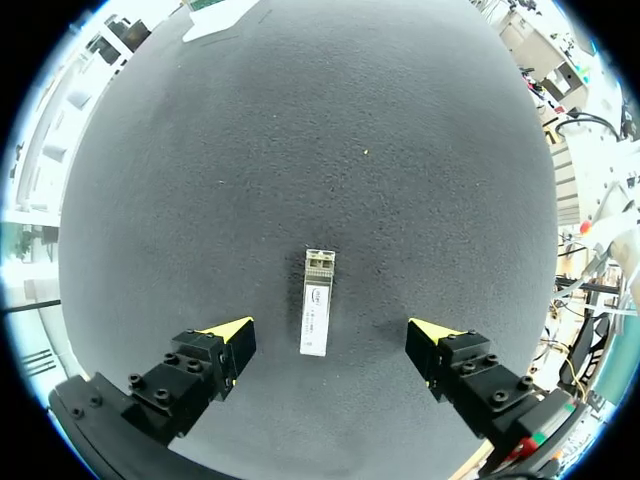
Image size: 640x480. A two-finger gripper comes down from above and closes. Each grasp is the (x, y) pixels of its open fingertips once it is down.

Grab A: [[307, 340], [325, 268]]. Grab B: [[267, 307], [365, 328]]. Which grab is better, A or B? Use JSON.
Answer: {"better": "B", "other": "too_narrow"}

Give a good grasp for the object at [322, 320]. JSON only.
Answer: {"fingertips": [[282, 300], [351, 307]]}

